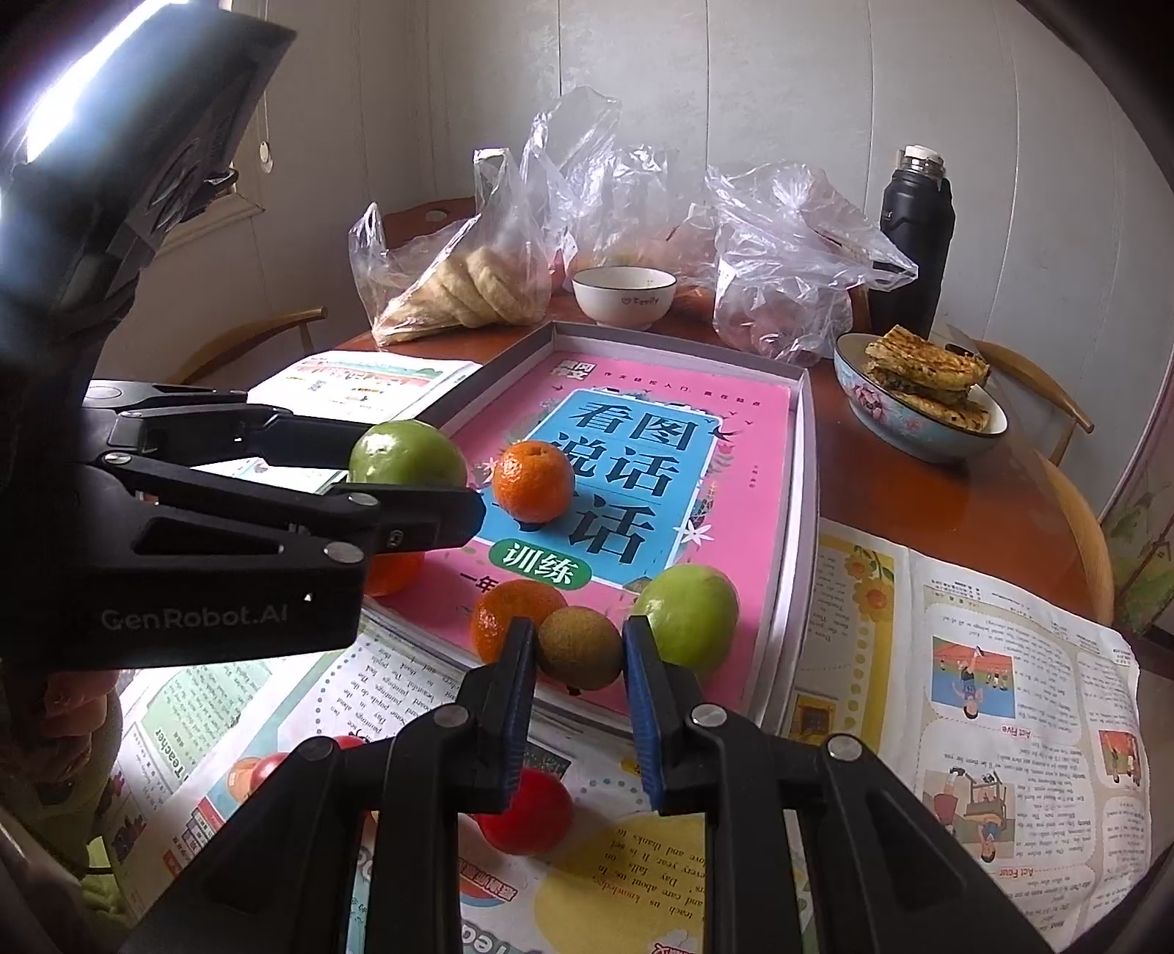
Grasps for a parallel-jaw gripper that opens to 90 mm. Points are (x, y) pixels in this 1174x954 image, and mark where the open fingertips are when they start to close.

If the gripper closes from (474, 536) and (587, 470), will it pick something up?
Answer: No

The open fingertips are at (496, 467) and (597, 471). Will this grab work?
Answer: No

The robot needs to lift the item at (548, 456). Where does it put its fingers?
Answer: [[469, 510], [597, 486]]

